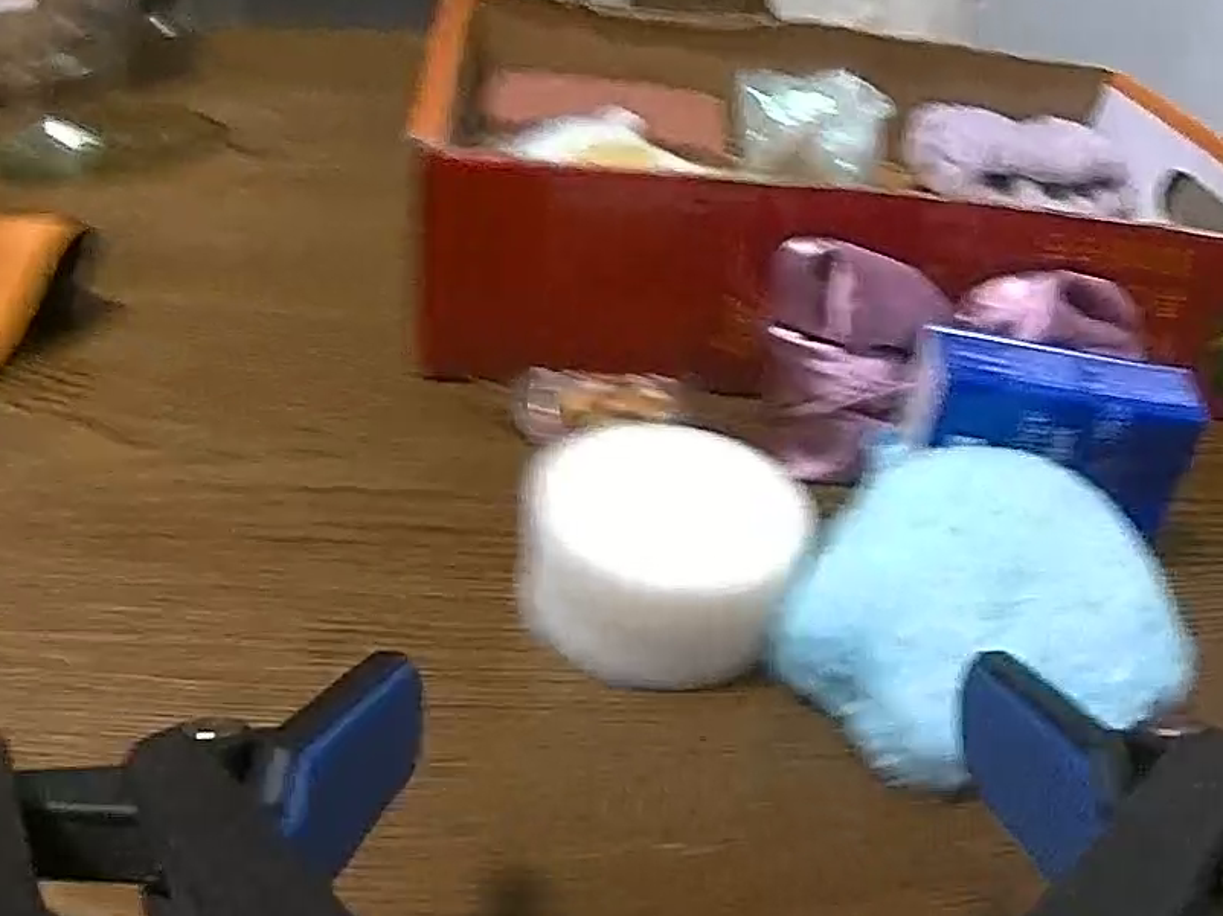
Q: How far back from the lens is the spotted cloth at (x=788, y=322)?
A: There isn't a spotted cloth in this view.
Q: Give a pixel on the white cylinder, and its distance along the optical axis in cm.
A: (x=664, y=576), 22.6 cm
